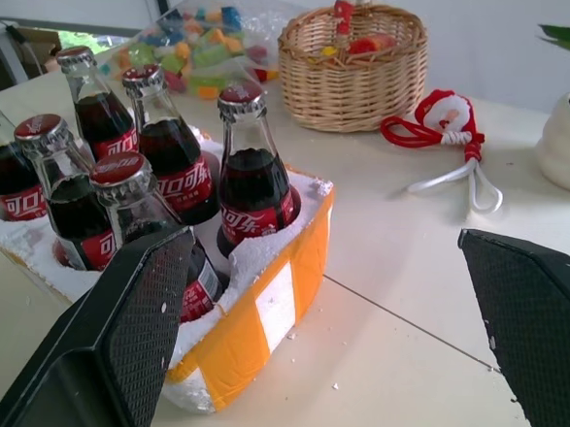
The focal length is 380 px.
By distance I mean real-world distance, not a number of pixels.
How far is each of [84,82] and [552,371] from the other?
0.340m

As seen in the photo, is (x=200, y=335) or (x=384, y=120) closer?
(x=200, y=335)

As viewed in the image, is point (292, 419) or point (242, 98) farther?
point (292, 419)

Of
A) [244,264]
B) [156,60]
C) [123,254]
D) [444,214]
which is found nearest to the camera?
[123,254]

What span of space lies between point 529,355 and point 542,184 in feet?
1.318

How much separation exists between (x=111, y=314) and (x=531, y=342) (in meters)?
0.077

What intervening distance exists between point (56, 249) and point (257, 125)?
0.538 ft

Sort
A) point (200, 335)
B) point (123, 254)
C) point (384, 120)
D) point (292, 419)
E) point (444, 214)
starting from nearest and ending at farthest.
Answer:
point (123, 254), point (200, 335), point (292, 419), point (444, 214), point (384, 120)

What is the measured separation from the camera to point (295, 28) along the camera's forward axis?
54.4cm

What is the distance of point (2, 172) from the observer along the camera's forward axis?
0.264 metres

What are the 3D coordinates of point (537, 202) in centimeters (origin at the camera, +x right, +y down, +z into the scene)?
(25.1, -1.1, 38.7)

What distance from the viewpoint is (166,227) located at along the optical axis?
7.35 inches

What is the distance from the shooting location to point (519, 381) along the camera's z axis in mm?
78

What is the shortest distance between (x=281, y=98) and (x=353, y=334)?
0.403m

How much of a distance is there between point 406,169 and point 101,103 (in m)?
0.322

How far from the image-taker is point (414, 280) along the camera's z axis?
330 millimetres

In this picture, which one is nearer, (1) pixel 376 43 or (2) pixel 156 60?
(1) pixel 376 43

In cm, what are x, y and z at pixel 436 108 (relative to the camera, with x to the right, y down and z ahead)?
(18.0, -12.5, 46.3)

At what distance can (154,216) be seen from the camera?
0.181 metres

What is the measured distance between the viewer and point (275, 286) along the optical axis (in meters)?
0.236

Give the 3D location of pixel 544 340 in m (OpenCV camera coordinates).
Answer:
(0.047, 0.023, 0.071)

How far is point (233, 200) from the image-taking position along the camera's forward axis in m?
0.240

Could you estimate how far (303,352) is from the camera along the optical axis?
289 millimetres
